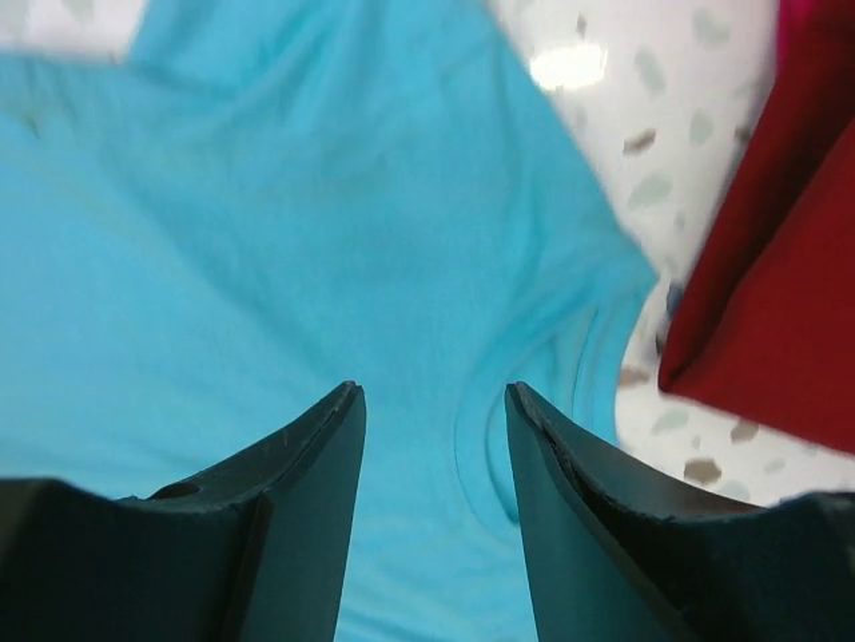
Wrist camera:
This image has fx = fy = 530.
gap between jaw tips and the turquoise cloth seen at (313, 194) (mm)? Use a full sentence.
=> The turquoise cloth sits 128 mm from the gripper's fingertips.
